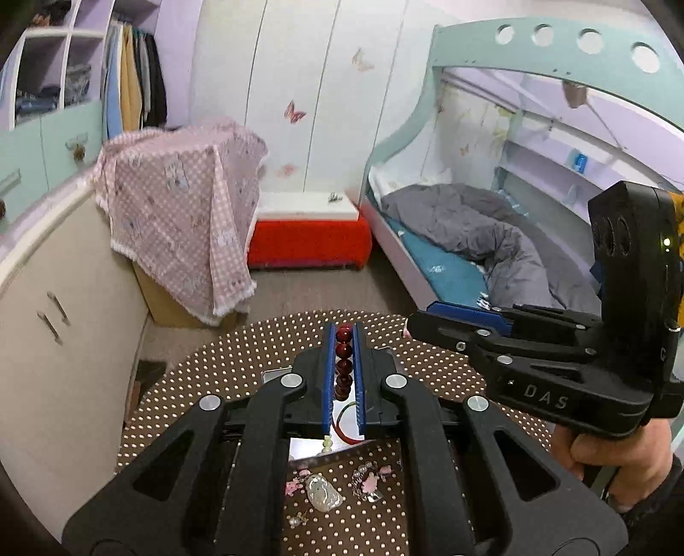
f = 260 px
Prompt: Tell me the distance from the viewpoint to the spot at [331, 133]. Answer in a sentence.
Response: It's 1.41 m away.

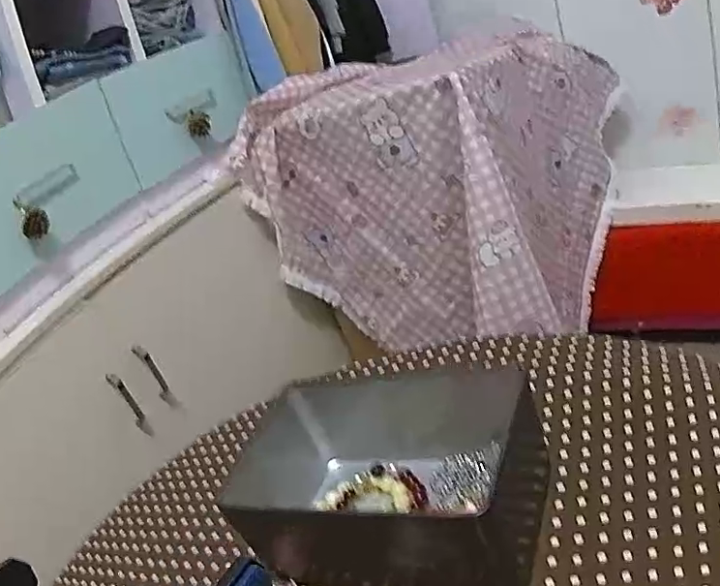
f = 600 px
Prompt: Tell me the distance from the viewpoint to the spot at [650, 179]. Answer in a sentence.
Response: It's 1.40 m away.

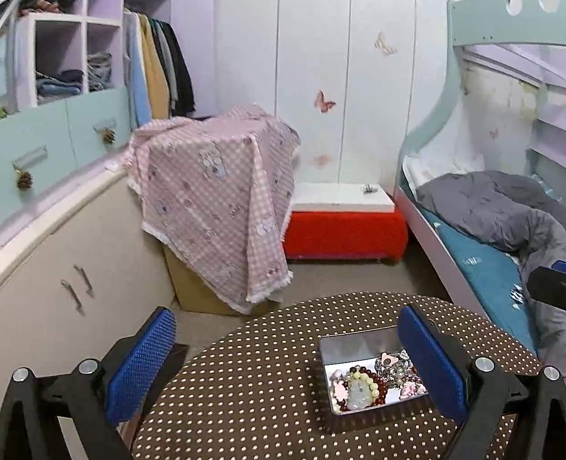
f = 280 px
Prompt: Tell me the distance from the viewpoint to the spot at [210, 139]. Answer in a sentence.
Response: It's 0.86 m away.

